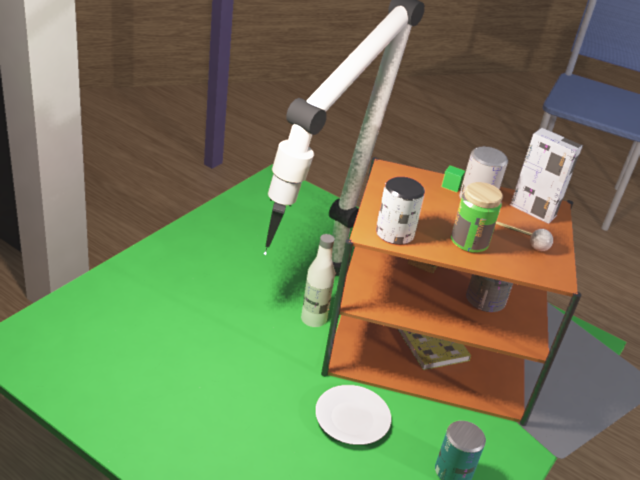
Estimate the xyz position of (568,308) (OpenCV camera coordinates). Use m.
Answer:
(0.458, 0.126, 1.485)

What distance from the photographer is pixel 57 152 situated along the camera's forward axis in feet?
7.537

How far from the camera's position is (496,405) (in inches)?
66.85

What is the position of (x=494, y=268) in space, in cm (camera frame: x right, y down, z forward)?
(32.4, 5.3, 149.8)

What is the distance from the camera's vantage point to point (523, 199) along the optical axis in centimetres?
165.6

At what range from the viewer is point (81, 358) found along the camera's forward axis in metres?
1.668

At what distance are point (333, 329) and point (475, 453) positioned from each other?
367mm

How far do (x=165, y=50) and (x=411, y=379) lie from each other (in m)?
2.638

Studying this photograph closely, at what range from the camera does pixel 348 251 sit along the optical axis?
59.52 inches

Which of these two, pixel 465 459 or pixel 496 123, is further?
pixel 496 123

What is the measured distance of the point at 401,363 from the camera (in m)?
1.762

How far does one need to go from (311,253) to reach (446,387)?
52.3cm

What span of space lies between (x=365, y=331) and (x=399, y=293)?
0.621 ft

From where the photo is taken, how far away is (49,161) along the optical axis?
2287 millimetres

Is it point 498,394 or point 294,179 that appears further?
point 498,394

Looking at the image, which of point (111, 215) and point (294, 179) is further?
point (111, 215)

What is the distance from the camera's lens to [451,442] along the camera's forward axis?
147.8cm
